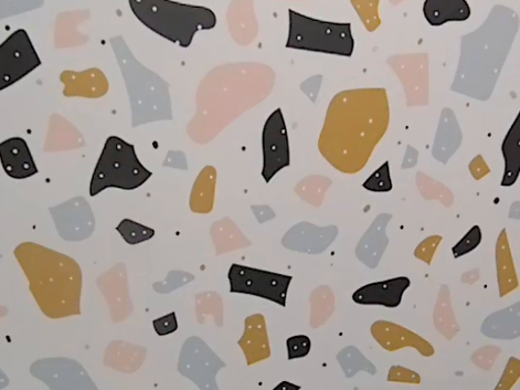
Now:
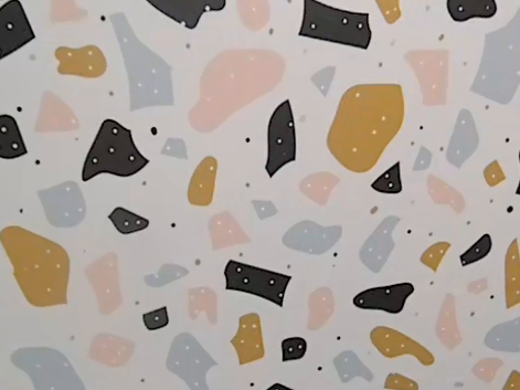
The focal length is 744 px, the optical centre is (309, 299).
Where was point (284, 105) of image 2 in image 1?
[276, 113]
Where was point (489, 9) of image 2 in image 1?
[463, 12]
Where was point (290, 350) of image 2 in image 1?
[295, 348]
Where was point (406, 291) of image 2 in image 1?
[403, 284]
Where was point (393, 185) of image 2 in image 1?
[384, 183]
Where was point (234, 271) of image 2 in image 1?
[237, 274]
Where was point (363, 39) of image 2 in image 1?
[347, 47]
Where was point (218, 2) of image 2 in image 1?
[208, 21]
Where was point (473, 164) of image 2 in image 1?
[458, 159]
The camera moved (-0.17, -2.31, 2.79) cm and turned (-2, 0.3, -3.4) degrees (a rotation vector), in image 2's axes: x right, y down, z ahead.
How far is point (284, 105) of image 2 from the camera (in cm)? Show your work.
Same point in image 1: (276, 113)
Lens distortion: small, but non-square pixels can throw off triangulation
Depth ≈ 52.7 cm
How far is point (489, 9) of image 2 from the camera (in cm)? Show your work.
Same point in image 1: (463, 12)
Lens distortion: small, but non-square pixels can throw off triangulation
Depth ≈ 54.1 cm
